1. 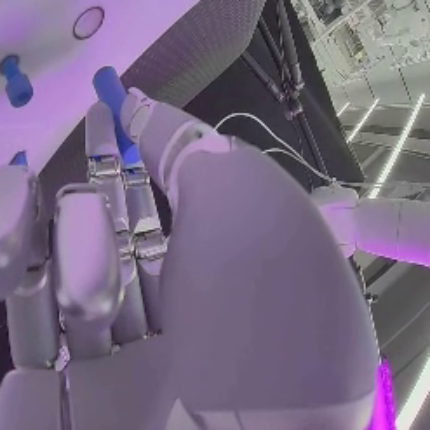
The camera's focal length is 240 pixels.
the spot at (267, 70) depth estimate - 25 inches
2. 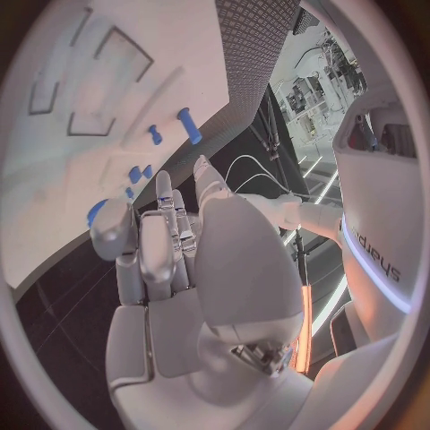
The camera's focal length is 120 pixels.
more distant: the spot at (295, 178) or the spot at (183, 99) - the spot at (295, 178)
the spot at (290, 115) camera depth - 94 inches
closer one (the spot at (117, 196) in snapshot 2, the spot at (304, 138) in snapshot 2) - the spot at (117, 196) in snapshot 2
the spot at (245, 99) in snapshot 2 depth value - 10 inches
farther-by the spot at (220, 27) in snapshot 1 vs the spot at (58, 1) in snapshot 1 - 8 inches
